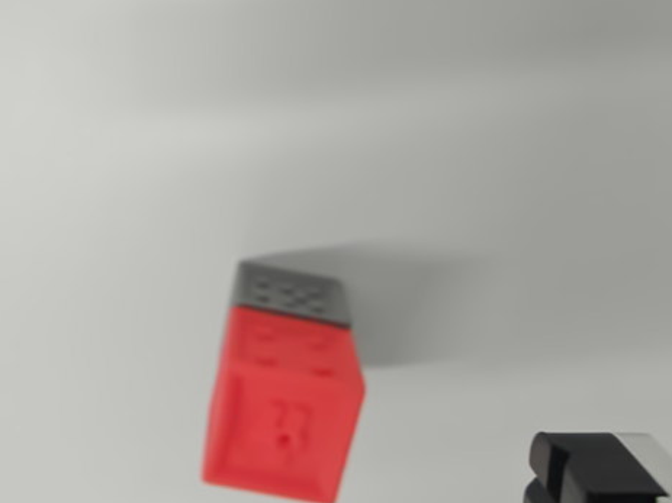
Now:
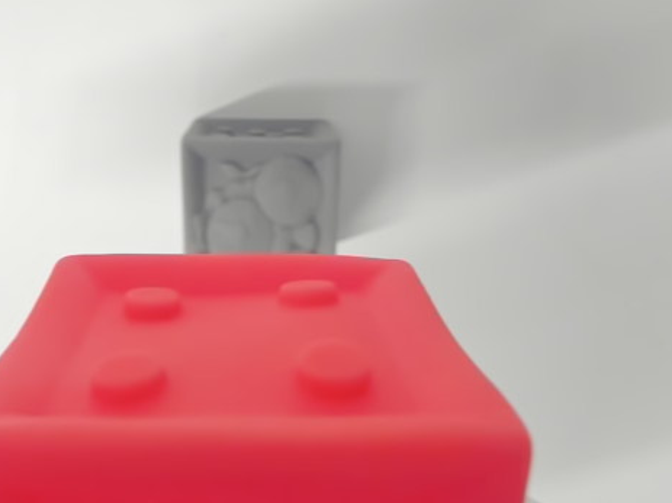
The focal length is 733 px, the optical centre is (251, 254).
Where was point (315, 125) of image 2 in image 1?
[330, 285]
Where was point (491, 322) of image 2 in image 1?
[436, 449]
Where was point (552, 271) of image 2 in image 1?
[489, 420]
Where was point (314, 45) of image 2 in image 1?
[341, 225]
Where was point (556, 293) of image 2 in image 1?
[489, 436]
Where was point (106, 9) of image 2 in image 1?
[187, 169]
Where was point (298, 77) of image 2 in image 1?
[324, 245]
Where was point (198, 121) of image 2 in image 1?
[242, 263]
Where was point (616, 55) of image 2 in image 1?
[565, 275]
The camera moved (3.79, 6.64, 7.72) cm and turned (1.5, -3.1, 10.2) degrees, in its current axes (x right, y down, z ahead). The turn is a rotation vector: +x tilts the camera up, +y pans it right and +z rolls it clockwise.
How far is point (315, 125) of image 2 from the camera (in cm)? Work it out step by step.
In image 1: (330, 285)
Lens distortion: small
Corrected for the turn = (330, 285) rotated by (-1.5, 3.1, -10.2) degrees = (376, 286)
Shift in y = 286 - 125 = 161 px
Pixels from centre = 286 - 254 = 32 px
Depth = (focal length * move down - pixels from centre * move ahead) / shift = (733 * 6.64 - 32 * 7.72) / 161 = (4867.12 - 247.04) / 161 = 4620.08 / 161 = 28.7 cm
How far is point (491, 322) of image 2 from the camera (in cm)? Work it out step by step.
In image 1: (436, 449)
Lens distortion: small
Corrected for the turn = (436, 449) rotated by (-1.5, 3.1, -10.2) degrees = (514, 433)
Shift in y = 433 - 322 = 111 px
Pixels from centre = 433 - 254 = 179 px
Depth = (focal length * move down - pixels from centre * move ahead) / shift = (733 * 6.64 - 179 * 7.72) / 111 = (4867.12 - 1381.88) / 111 = 3485.24 / 111 = 31.4 cm
